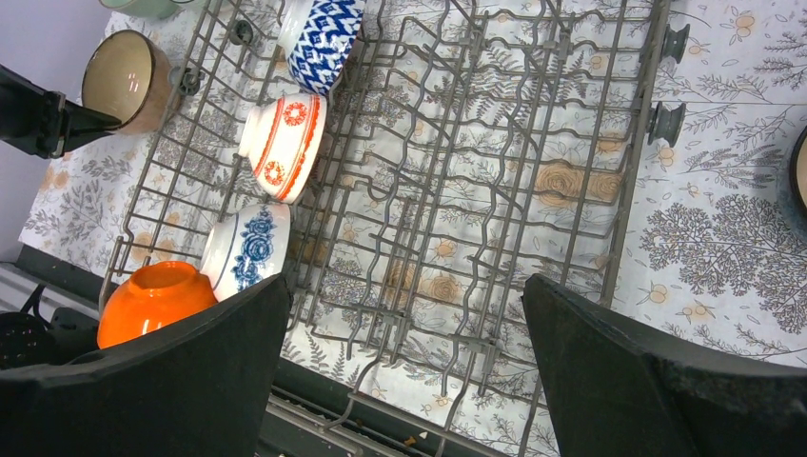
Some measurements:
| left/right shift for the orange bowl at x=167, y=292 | Left: 21.3 centimetres |
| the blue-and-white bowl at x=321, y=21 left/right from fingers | Left: 7.9 centimetres |
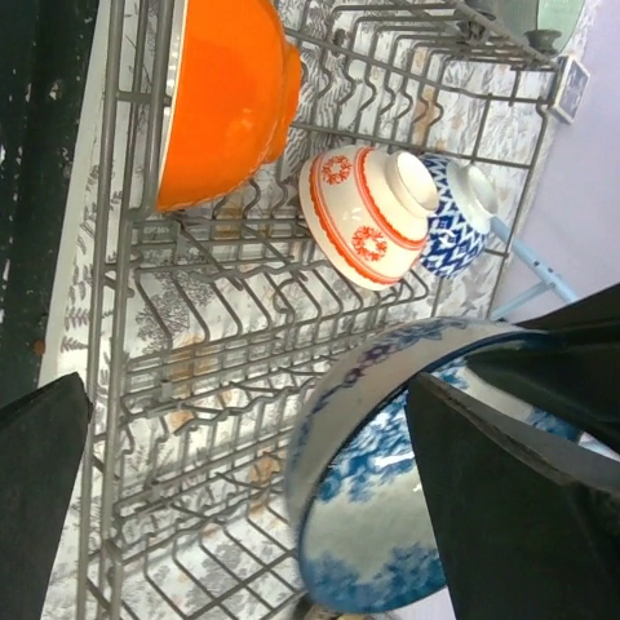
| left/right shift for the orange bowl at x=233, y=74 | Left: 0.5 centimetres |
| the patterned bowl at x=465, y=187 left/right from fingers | Right: 17.8 centimetres |
